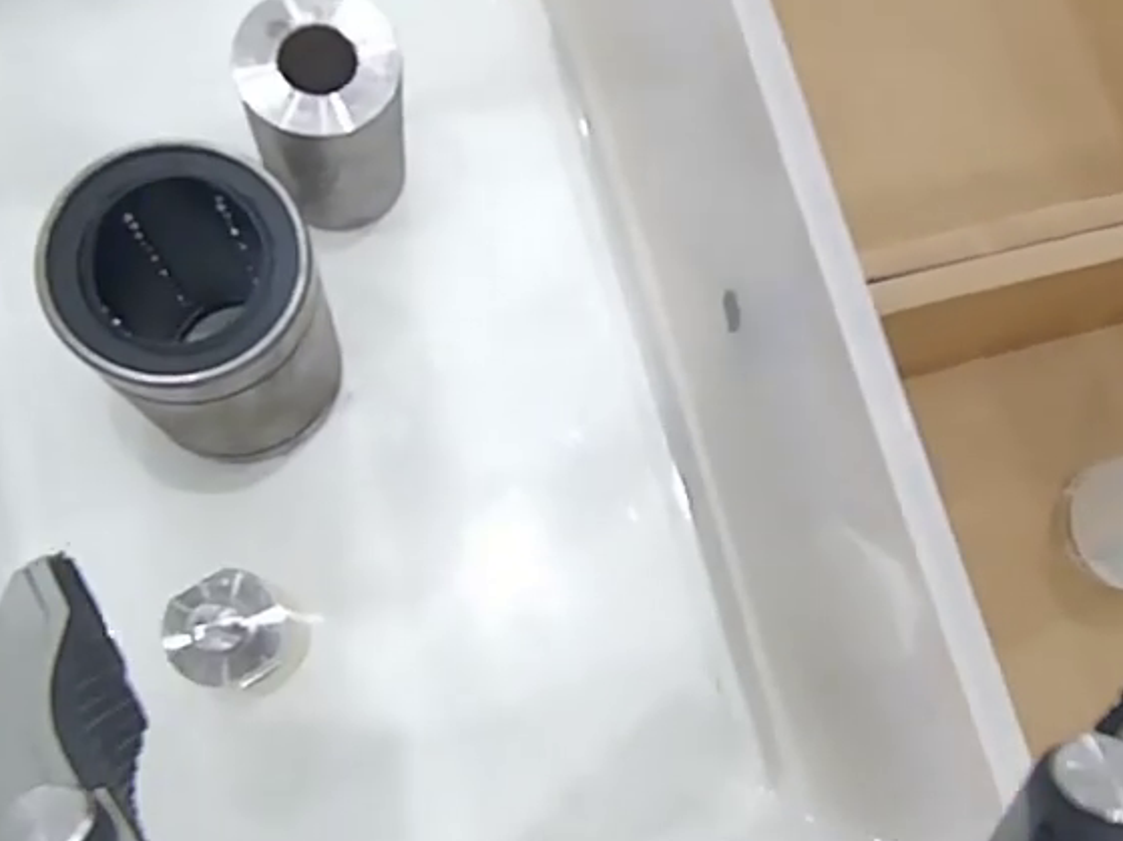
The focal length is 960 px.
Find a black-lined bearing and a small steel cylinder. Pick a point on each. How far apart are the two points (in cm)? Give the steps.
Black-lined bearing: at (187, 310), depth ≈ 24.4 cm
Small steel cylinder: at (324, 105), depth ≈ 21.4 cm
Offset in the image plane ≈ 6.0 cm
Depth offset = 24.4 - 21.4 = 3.0 cm
Total distance = √(offset in the image plane² + depth offset²) = √(6.0² + 3.0²) = 6.7 cm
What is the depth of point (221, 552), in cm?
24.3
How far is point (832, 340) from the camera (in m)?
0.18
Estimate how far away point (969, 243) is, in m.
0.22
